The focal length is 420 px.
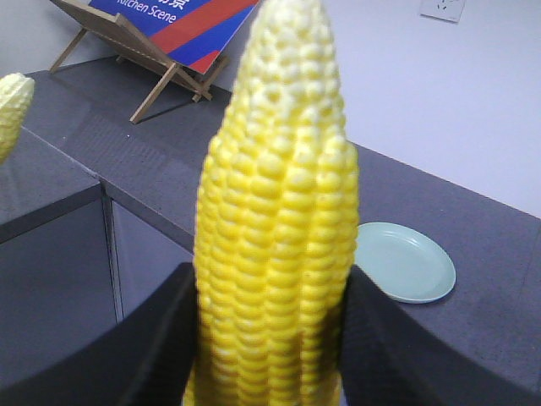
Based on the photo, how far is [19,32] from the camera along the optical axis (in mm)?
1234

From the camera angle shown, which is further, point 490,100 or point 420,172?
point 420,172

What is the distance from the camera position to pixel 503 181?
101.3 cm

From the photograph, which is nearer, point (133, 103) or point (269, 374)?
point (269, 374)

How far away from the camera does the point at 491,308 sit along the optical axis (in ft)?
2.403

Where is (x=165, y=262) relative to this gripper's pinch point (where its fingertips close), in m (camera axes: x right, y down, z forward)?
(-0.231, 0.134, 0.780)

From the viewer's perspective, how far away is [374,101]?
112.6 cm

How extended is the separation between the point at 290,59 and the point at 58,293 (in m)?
1.037

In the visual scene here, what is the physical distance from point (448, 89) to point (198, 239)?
1029mm

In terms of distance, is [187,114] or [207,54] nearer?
[207,54]

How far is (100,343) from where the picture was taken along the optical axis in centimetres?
7.8

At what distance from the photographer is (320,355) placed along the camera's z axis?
0.240ft

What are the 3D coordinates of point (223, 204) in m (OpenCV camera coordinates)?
(-0.011, 0.004, 0.093)

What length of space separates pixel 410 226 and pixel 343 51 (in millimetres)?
505

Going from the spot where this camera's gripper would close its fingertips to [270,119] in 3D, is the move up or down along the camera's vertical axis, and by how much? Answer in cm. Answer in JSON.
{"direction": "up", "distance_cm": 4.4}

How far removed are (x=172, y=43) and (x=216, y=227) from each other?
1161 millimetres

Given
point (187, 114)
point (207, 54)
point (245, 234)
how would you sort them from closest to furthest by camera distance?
point (245, 234) → point (207, 54) → point (187, 114)

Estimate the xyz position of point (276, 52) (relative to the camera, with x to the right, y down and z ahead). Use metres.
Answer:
(0.001, -0.028, 0.087)

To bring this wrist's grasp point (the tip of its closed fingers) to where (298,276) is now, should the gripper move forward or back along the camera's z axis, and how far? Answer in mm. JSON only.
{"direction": "back", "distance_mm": 27}

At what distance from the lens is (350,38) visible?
1099 mm

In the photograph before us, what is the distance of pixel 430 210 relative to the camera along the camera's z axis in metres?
0.967

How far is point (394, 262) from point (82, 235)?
673mm

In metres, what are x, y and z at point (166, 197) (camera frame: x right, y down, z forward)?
(-0.224, 0.023, 0.887)

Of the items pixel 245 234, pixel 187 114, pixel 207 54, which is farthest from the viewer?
pixel 187 114

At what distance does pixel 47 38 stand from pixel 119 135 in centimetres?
51.4

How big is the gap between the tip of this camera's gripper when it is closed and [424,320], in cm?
64.5

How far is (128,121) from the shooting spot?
3.719 feet
